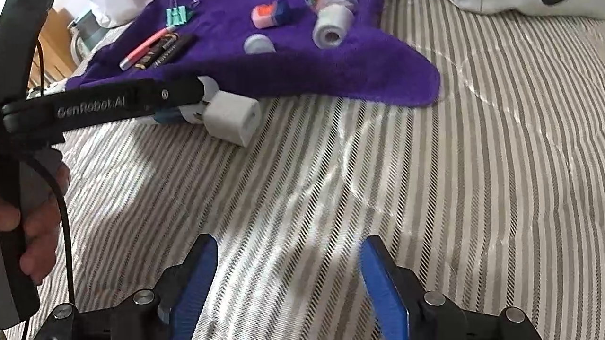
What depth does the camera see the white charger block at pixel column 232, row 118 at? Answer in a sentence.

The estimated depth of the white charger block at pixel column 232, row 118 from the camera is 177 mm.

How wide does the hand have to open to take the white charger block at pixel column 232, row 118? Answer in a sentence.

The width of the white charger block at pixel column 232, row 118 is 37 mm.

